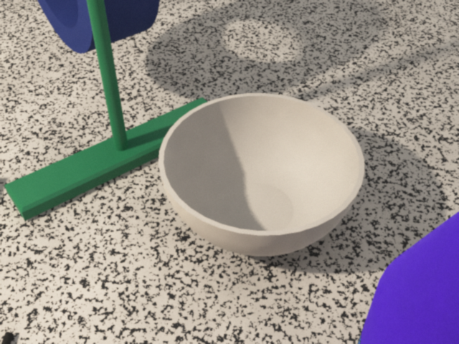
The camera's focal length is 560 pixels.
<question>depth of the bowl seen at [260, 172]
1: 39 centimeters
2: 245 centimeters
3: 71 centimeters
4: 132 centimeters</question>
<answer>1</answer>
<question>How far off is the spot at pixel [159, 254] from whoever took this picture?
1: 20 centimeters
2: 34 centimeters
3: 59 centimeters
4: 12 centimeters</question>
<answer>2</answer>
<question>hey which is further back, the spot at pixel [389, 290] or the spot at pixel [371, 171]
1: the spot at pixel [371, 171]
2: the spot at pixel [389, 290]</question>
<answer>1</answer>
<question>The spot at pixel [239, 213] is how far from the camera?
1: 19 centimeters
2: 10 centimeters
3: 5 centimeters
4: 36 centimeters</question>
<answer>4</answer>
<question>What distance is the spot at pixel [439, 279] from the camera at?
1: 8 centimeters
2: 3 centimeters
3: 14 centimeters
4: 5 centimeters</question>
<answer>3</answer>
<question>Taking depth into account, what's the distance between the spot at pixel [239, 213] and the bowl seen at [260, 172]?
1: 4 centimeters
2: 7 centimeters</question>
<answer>1</answer>
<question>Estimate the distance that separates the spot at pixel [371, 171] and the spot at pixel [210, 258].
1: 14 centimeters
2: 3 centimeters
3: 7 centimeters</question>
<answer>1</answer>
